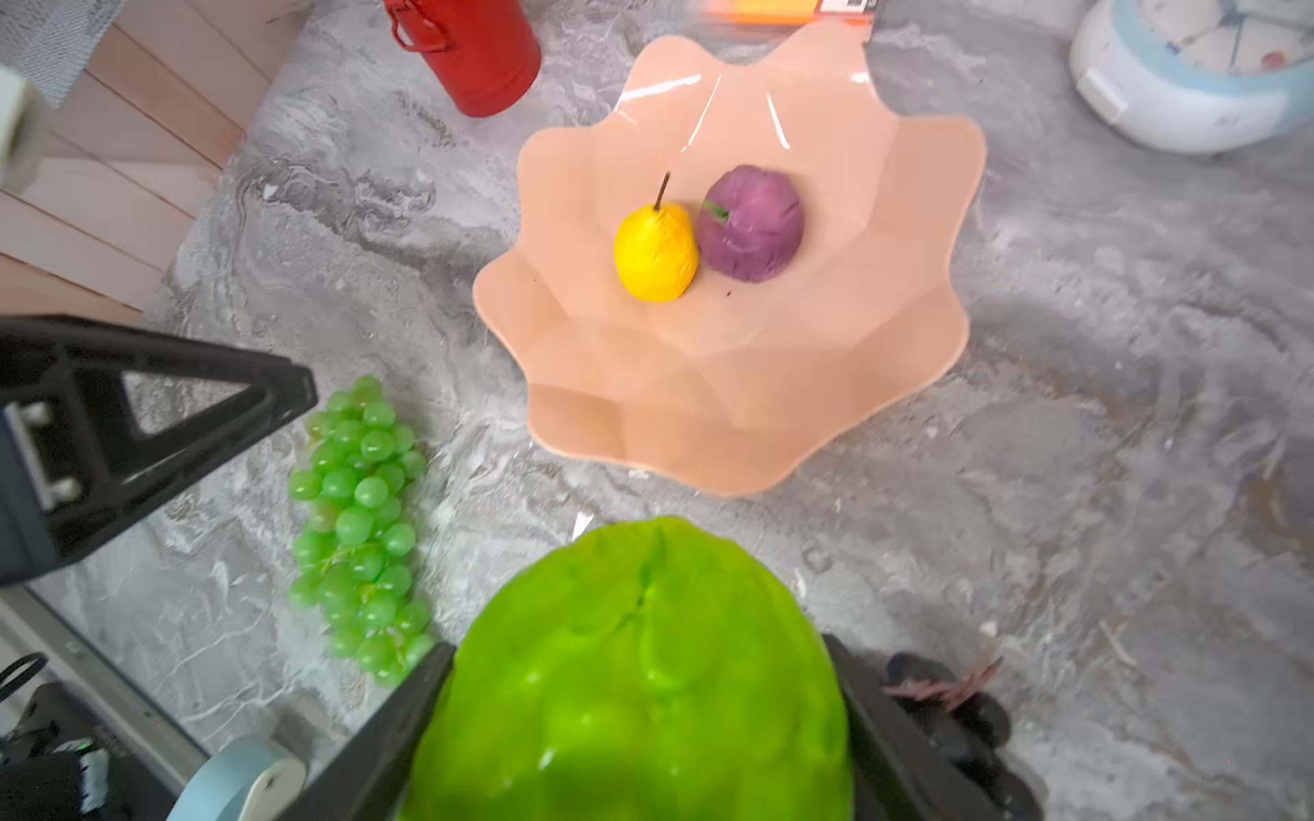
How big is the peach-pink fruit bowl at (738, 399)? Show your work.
Real span ≈ 23.5 cm
Edges: (528, 382), (941, 116)
Span in the image = √((941 - 528)² + (382 - 116)²) = 491 px
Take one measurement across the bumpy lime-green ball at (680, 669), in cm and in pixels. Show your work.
Real span ≈ 6.3 cm
Edges: (454, 669), (833, 669)
Span in the image = 833 - 454 = 379 px
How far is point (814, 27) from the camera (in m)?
0.243
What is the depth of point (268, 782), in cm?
26.4
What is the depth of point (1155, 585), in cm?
19.5
